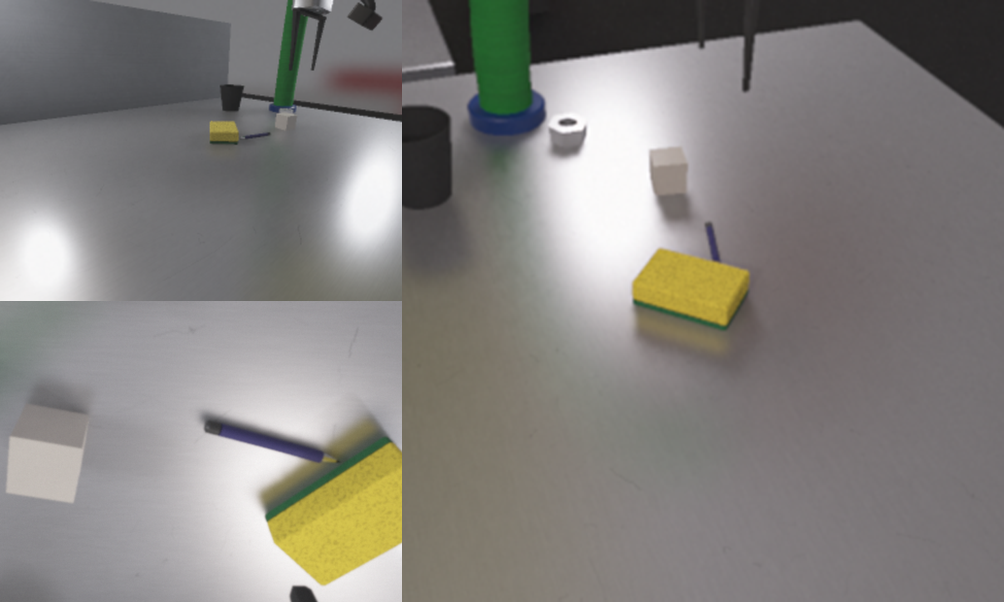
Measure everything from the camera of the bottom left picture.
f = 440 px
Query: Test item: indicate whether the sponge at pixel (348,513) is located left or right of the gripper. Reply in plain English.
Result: Looks like right.
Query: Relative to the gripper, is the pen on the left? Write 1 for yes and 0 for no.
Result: 0
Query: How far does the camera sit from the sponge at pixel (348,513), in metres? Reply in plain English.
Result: Maybe 0.253m.
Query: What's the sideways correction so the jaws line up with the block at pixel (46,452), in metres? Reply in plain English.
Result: It comes to 0.038m left.
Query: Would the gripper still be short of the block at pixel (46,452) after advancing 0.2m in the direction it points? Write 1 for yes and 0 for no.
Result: 0
